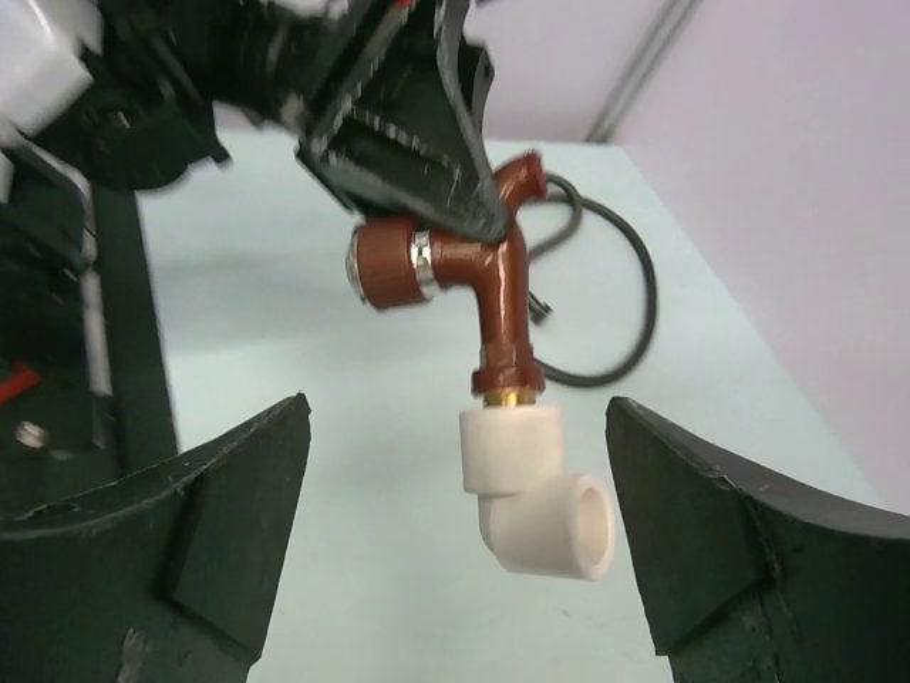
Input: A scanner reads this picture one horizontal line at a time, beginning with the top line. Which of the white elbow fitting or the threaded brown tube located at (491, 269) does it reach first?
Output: The threaded brown tube
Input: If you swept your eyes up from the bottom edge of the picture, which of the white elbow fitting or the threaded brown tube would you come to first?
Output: The white elbow fitting
